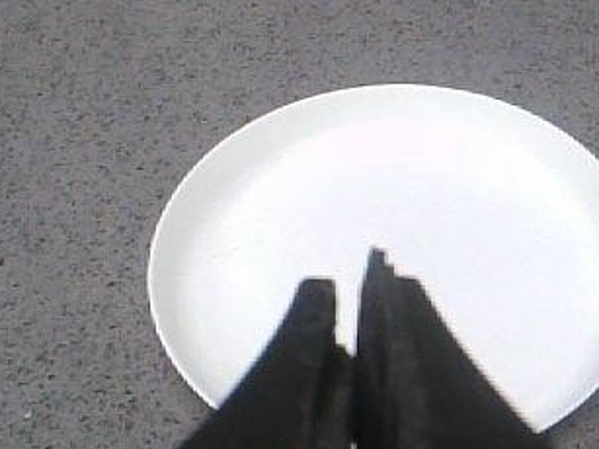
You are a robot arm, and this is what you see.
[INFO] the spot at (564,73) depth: 0.45 metres.
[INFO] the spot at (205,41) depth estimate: 0.50 metres.
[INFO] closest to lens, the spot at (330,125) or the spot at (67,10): The spot at (330,125).
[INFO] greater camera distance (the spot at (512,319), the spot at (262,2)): The spot at (262,2).
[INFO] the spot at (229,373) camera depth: 0.35 metres.
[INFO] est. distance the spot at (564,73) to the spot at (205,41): 0.18 metres.
